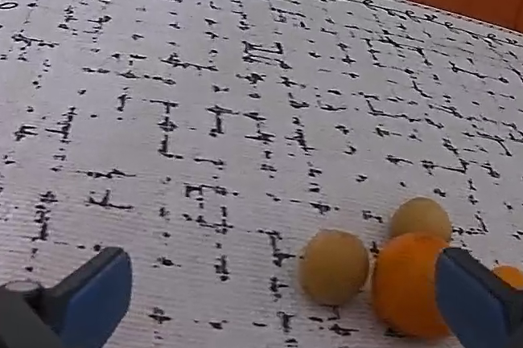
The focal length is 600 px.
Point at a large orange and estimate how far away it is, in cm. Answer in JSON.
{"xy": [405, 306], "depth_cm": 20.0}
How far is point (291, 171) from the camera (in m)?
0.268
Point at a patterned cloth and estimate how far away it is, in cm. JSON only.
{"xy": [43, 103], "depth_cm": 25.9}
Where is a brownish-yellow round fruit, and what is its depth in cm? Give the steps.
Pixel: (334, 259)
Opposite edges: (327, 305), (340, 231)
Size in the image = √((340 − 327)² + (305 − 231)²) = 75 px
True size ≈ 2.8 cm
Depth = focal length × true size ÷ size in the image = 600 × 2.8 ÷ 75 = 22.4 cm
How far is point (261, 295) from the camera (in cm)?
21.1
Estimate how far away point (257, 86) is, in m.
0.326
